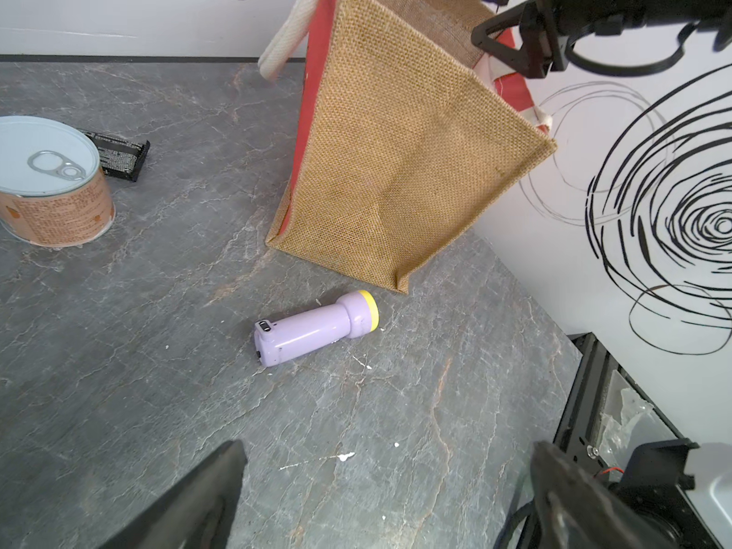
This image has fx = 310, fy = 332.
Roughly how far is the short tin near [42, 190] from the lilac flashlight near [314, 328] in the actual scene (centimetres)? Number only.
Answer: 22
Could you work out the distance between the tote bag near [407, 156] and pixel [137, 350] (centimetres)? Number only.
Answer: 28
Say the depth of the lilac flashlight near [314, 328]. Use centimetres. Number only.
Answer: 30
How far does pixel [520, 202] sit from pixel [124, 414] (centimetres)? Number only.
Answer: 59
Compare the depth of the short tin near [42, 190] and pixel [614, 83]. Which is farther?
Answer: pixel [614, 83]
